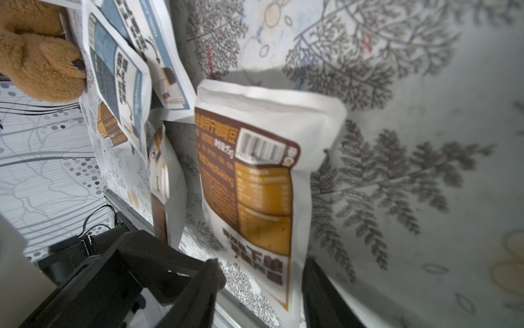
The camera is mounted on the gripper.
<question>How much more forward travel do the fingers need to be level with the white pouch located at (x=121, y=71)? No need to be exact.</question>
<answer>10 centimeters</answer>
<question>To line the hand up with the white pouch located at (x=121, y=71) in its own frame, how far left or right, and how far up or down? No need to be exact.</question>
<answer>Left: 11 centimeters, up: 8 centimeters</answer>
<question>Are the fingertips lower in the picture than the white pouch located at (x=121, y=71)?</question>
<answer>Yes</answer>
